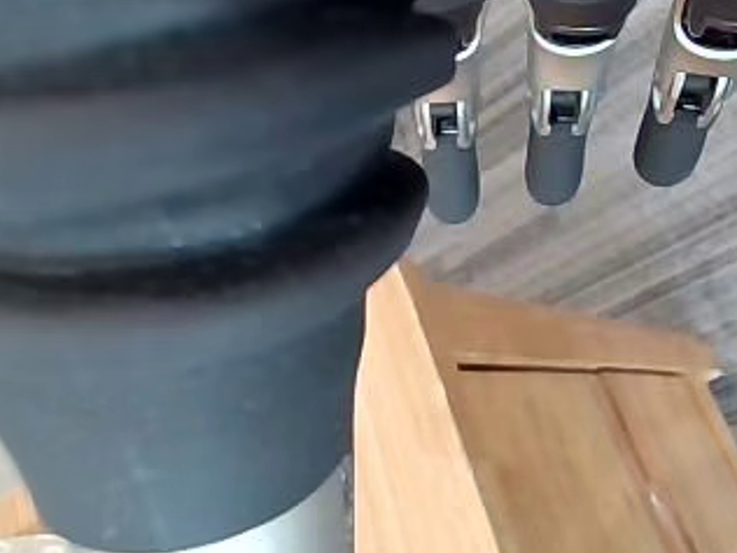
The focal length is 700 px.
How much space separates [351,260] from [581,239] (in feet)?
2.089

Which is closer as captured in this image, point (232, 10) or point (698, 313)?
point (232, 10)

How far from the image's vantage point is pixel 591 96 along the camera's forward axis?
0.153 m

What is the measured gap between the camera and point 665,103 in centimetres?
14.4

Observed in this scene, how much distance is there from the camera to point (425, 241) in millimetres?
787

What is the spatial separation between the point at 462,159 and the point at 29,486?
97 mm

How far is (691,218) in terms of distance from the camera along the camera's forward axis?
1.936 ft

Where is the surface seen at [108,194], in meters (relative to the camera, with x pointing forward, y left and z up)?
(0.049, 0.017, 0.005)

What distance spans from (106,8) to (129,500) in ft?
0.127

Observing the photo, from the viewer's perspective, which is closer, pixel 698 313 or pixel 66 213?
pixel 66 213

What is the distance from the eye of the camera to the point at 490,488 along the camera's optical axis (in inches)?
8.80

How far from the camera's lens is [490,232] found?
2.387ft

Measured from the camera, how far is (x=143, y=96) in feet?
0.151

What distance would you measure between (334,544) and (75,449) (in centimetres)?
2.7

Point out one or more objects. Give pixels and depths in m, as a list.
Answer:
- stool [602,535]: 0.269 m

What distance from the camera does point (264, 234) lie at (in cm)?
5.4

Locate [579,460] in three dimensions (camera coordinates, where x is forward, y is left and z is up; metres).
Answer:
(0.287, -0.088, -0.077)

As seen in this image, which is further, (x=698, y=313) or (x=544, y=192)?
(x=698, y=313)
